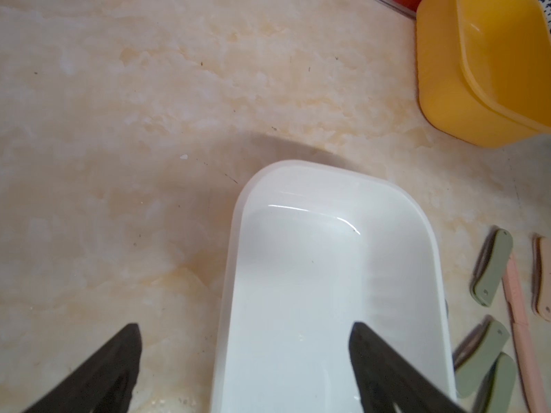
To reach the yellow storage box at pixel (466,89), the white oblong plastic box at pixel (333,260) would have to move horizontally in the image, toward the right.
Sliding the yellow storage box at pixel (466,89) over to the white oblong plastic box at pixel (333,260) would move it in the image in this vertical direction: down.
